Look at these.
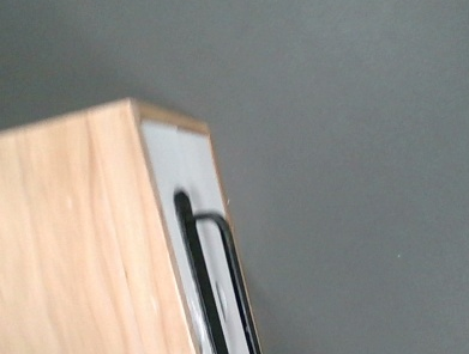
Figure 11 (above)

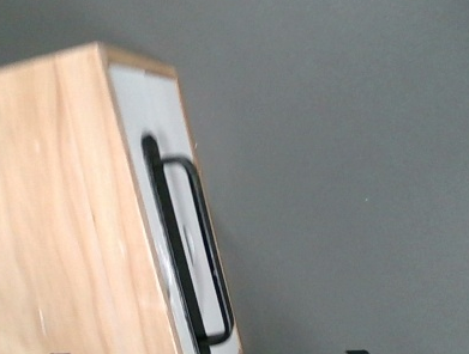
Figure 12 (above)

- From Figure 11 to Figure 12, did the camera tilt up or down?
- down
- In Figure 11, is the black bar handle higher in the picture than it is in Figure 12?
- no
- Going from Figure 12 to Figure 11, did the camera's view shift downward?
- no
